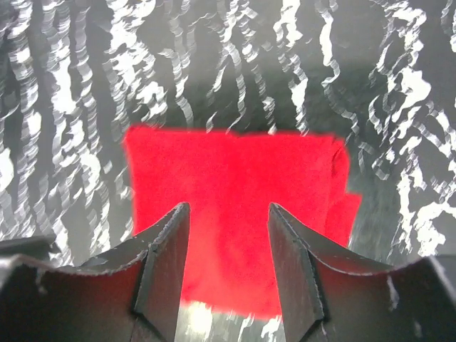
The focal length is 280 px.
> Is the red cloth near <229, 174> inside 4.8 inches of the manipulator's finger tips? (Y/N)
N
